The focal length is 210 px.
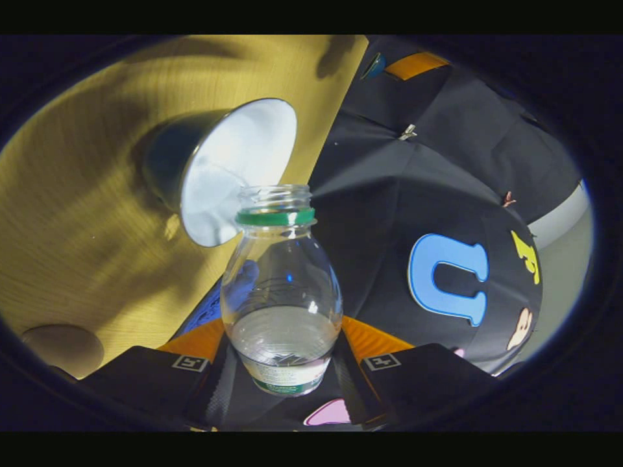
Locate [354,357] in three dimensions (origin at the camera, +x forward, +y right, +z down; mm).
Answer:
(80, 23, 66)

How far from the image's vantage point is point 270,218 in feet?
0.264

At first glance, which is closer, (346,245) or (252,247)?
(252,247)

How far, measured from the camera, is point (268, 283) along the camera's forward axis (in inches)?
3.27

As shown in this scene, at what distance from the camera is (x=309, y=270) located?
89 millimetres

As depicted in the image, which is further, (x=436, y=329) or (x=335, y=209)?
(x=335, y=209)

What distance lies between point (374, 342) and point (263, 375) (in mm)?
68

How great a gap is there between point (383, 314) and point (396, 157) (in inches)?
17.74

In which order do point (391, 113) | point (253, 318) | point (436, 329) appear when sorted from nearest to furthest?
point (253, 318), point (436, 329), point (391, 113)

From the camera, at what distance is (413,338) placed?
0.371 meters

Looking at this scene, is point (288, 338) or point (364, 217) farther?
point (364, 217)

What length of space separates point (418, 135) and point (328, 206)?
14.95 inches

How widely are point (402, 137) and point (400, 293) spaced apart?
0.472 meters

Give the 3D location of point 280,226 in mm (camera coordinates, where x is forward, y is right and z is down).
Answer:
(83, -13, -3)

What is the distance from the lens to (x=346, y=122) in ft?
1.708

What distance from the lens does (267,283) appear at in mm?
83

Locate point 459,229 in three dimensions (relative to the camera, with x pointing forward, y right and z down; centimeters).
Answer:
(51.5, 46.1, -1.9)

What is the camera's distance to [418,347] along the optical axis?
0.075 m

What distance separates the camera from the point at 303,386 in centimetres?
9.8

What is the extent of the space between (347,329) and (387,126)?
1.988 feet

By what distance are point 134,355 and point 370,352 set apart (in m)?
0.112

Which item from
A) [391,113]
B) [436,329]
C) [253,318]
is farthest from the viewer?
[391,113]

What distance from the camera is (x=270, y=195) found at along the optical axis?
8.2 centimetres
